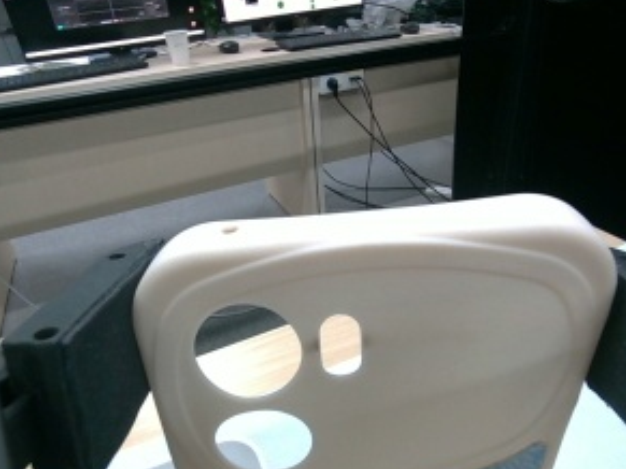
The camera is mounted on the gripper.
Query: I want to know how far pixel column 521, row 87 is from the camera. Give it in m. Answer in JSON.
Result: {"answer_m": 1.3}
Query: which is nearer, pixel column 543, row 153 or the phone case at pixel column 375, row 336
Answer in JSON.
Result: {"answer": "phone case at pixel column 375, row 336"}
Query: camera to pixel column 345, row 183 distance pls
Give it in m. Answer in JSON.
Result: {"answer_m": 2.3}
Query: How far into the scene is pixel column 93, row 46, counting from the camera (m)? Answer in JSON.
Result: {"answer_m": 1.7}
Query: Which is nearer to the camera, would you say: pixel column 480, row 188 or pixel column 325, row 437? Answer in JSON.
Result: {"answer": "pixel column 325, row 437"}
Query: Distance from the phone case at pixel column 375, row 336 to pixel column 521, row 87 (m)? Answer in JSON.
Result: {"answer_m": 1.4}
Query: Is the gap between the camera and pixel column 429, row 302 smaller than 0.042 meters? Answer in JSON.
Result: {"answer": false}
